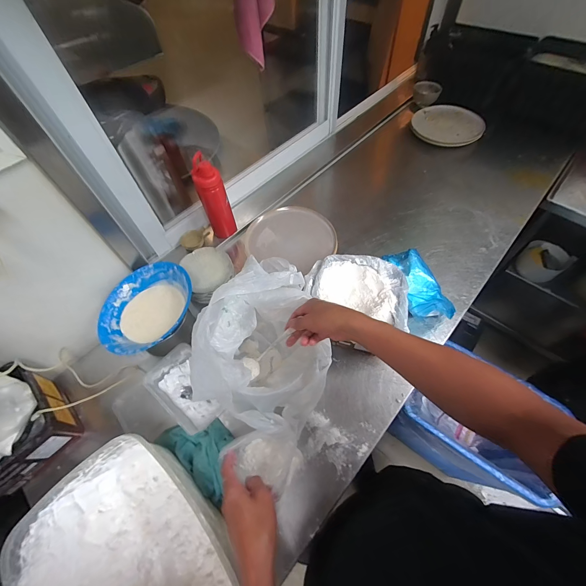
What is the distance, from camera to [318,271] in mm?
655

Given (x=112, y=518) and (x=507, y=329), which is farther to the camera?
(x=507, y=329)

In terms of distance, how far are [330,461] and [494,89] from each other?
1.454 metres

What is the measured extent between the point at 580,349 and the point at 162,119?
1944 millimetres

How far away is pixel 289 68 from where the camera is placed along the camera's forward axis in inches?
64.66

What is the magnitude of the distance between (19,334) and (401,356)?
2.388 ft

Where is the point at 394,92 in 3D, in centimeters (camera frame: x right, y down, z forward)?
(42.5, -84.0, 118.0)

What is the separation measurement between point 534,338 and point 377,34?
1.778m

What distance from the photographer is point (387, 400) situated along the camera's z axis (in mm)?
612

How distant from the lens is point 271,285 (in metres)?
0.462

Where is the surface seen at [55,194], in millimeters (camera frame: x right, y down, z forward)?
(-407, -169, 485)

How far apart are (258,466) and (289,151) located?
956mm

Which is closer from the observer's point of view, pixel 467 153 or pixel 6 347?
pixel 6 347

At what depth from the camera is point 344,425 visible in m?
0.593

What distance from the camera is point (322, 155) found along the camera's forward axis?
1.103 metres

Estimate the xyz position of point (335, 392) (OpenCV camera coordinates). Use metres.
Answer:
(0.096, 0.223, 0.635)

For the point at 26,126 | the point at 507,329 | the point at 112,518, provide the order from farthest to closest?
the point at 507,329
the point at 112,518
the point at 26,126

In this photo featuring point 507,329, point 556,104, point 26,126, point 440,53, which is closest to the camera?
point 26,126

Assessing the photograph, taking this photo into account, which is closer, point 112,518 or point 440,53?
point 112,518

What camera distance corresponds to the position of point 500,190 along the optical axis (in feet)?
2.982

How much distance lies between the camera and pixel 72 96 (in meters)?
0.495

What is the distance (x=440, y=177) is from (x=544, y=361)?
1022 millimetres

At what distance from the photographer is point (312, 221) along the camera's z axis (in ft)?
2.702
